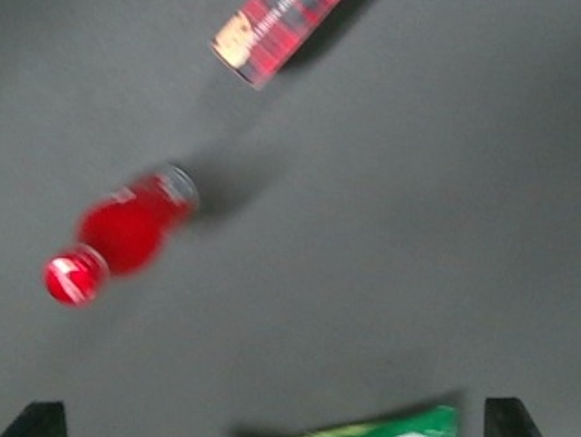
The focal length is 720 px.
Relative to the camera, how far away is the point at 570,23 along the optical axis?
19.49 inches

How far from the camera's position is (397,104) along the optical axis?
1.722 feet

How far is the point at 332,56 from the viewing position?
0.520 metres

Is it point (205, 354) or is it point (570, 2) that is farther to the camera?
point (205, 354)

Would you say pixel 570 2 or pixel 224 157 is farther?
pixel 224 157

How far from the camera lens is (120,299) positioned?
0.594m

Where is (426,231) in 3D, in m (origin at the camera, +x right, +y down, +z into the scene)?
(0.105, 0.010, 0.549)

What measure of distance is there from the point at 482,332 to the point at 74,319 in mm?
332

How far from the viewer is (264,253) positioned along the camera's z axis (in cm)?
56.9

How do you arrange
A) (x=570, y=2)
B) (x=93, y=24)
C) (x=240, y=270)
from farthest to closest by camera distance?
(x=240, y=270)
(x=93, y=24)
(x=570, y=2)

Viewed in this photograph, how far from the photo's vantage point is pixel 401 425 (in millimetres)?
561

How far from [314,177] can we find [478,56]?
152 mm

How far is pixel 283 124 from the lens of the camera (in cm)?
53.8

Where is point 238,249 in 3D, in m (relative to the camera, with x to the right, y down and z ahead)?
(-0.040, 0.024, 0.570)

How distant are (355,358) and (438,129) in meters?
0.197

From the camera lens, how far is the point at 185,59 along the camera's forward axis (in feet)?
1.749

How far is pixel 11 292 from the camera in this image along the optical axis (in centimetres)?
60.4

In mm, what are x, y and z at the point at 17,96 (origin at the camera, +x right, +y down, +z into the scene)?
(-210, -94, 555)

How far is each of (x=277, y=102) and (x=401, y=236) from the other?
0.140 metres

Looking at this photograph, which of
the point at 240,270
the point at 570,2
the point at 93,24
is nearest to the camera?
the point at 570,2

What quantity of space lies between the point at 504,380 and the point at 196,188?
11.40 inches

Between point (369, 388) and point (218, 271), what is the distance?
156 millimetres
